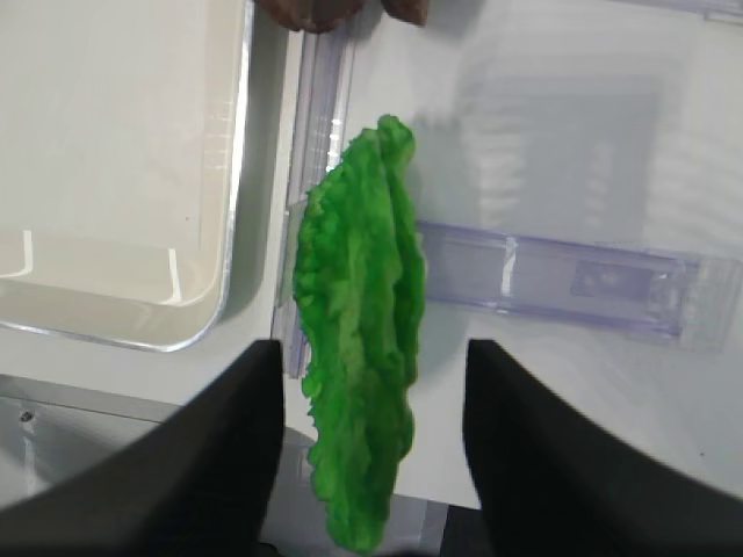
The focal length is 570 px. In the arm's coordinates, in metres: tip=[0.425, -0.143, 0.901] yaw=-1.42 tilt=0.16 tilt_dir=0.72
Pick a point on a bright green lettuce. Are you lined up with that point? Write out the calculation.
Bright green lettuce: at (353, 338)
Where the gripper would land: (383, 319)
Offset right in the image ≈ -0.009 m
Offset up in the image ≈ -0.007 m
Image right, in the arm's axes = (cos(yaw), sin(yaw)) = (cos(-1.42), sin(-1.42)) = (0.150, -0.989)
Image up, in the arm's axes = (-sin(yaw), cos(yaw)) = (0.989, 0.150)
Move = offset right × image right + offset up × image up = -0.009 × (0.150, -0.989) + (-0.007) × (0.989, 0.150) = (-0.008, 0.008) m
Goal = tip + move = (0.425, -0.143) + (-0.008, 0.008) = (0.417, -0.135) m
Length of the move = √((-0.008)² + 0.008²) = 0.011 m
Lined up (within 0.02 m)? 0.011 < 0.02, so yes
